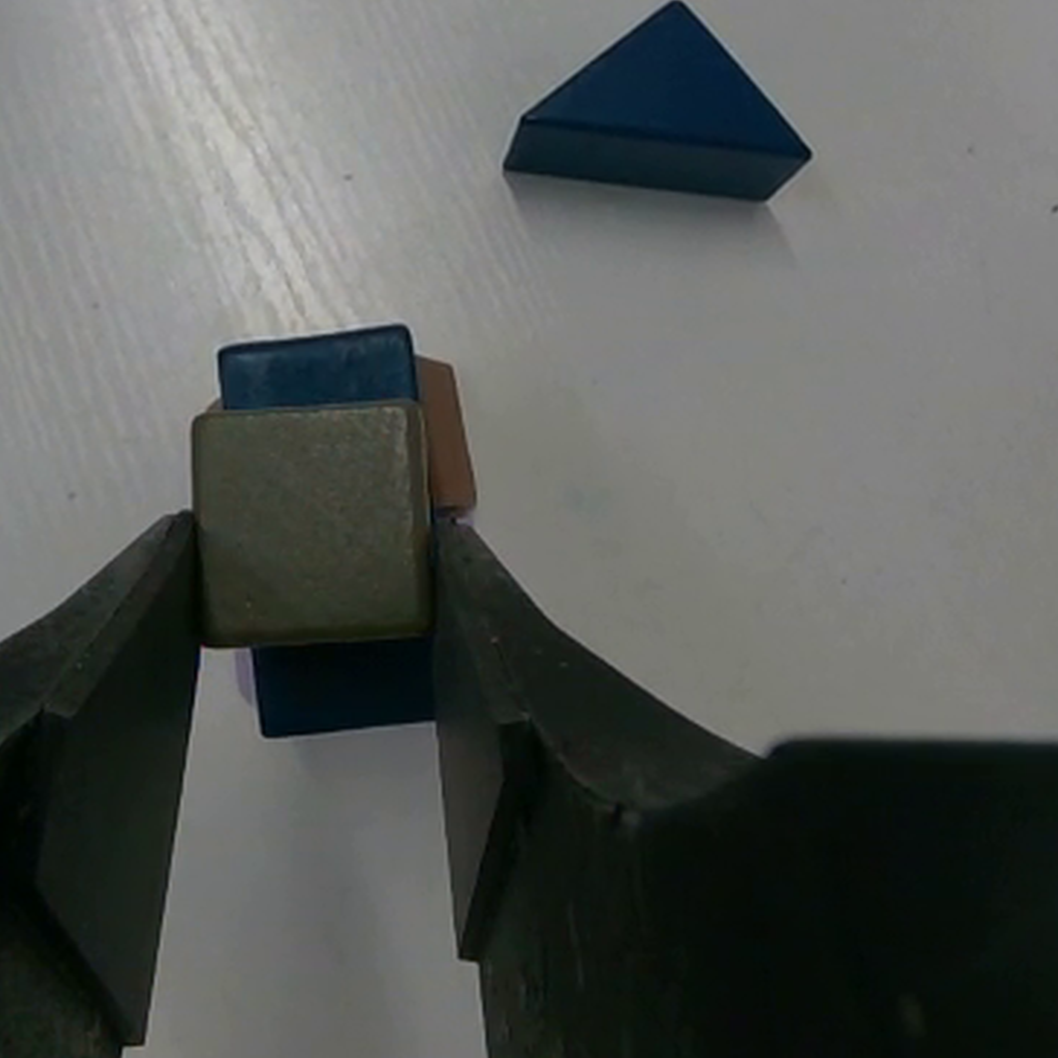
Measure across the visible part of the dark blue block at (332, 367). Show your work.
Real size ≈ 2.9 cm
Edge pixels: (219, 375), (413, 362)
Size in pixels = √((413 - 219)² + (375 - 362)²) = 194 px
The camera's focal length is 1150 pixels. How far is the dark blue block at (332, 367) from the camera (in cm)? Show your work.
Distance from the camera = focal length · real size / size in pixels = 1150 · 2.9 / 194 = 17.2 cm
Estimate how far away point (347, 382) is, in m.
0.17
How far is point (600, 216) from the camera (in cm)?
24.5
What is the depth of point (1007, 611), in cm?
23.3
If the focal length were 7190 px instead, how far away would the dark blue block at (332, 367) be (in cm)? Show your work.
Distance from the camera = focal length · real size / size in pixels = 7190 · 2.9 / 194 = 107.5 cm
